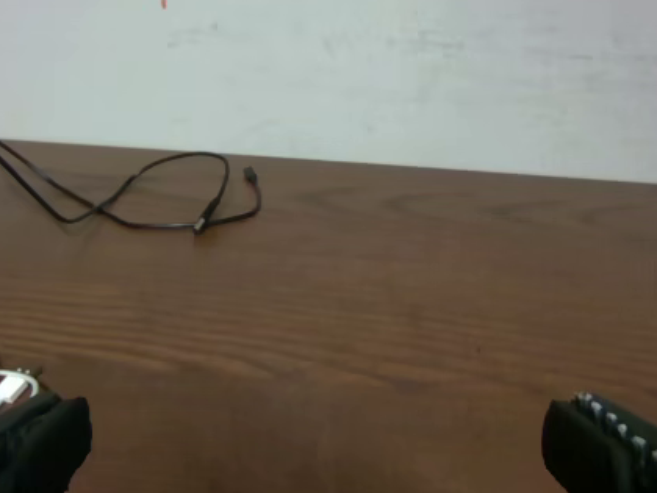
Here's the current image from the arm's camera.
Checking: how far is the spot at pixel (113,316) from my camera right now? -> 0.357 m
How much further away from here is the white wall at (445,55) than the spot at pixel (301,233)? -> 0.077 m
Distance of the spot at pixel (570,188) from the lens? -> 0.586 m
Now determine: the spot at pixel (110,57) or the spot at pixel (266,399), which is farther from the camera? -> The spot at pixel (110,57)
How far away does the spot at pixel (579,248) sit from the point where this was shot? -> 0.475 m
